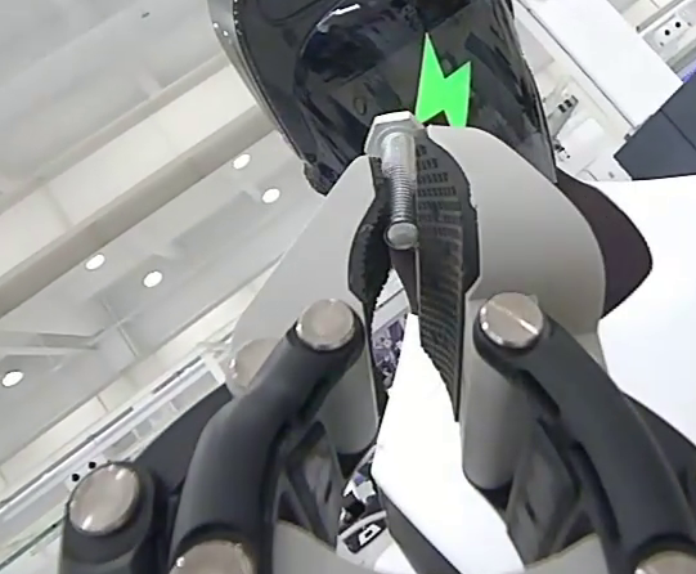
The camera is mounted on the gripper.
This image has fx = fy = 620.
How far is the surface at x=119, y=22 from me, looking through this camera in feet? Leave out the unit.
12.2
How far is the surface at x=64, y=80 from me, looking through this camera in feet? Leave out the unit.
12.9
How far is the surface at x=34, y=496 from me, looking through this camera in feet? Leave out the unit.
19.0
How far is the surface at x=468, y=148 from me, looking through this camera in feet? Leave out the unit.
0.4
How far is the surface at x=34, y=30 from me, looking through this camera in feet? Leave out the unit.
11.9
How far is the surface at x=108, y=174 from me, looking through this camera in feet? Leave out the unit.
14.3
